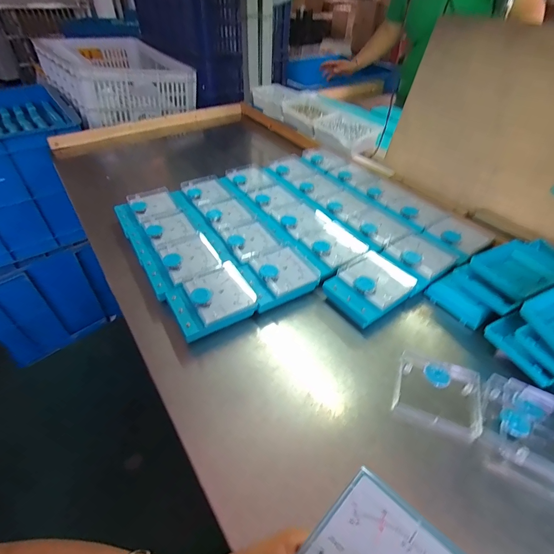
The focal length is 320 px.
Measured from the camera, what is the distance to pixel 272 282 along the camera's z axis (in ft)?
1.697

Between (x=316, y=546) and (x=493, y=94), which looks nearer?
(x=316, y=546)

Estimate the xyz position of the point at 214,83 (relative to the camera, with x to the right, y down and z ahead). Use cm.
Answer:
(-23.7, -72.9, 121.9)

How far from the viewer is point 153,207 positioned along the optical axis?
0.665 meters

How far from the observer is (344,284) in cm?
52.7

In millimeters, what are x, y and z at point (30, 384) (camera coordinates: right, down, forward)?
(-994, 432, 1304)

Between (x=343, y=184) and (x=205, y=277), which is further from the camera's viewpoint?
(x=343, y=184)

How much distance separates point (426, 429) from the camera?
394mm

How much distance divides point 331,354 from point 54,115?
145.8 centimetres

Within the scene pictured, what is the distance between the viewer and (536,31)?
55.2 centimetres

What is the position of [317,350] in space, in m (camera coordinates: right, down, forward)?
(0.059, 0.105, 0.466)

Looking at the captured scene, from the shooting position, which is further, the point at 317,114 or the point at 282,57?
the point at 282,57

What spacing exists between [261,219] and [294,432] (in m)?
0.400

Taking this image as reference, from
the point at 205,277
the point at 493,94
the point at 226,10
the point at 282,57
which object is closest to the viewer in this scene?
the point at 205,277

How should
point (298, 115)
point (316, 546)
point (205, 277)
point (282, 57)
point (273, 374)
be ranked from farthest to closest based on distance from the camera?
point (282, 57)
point (298, 115)
point (205, 277)
point (273, 374)
point (316, 546)

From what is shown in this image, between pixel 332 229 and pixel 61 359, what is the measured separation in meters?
1.320

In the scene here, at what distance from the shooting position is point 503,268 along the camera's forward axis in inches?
20.61

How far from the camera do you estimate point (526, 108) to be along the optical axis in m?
0.593

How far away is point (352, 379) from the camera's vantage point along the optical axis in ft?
1.444

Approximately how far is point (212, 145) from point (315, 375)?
3.679 ft

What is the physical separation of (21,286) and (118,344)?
1.573ft

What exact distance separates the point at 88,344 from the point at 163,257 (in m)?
1.110

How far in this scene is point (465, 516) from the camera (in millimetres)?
331
